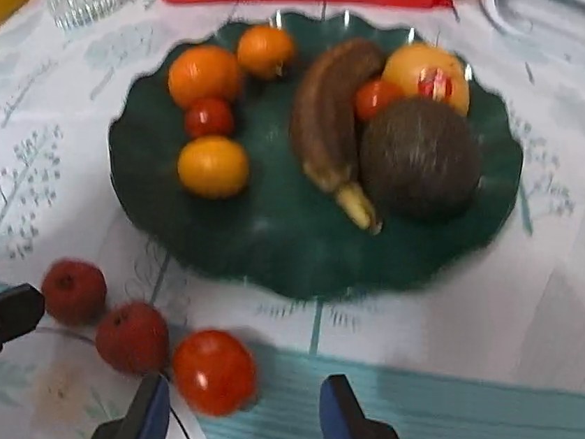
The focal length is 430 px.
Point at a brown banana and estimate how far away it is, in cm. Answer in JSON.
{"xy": [321, 126], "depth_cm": 19.9}
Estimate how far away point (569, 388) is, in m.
0.16
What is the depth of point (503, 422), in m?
0.16
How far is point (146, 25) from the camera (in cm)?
35.2
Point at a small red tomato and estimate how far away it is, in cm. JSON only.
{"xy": [209, 116], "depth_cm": 23.2}
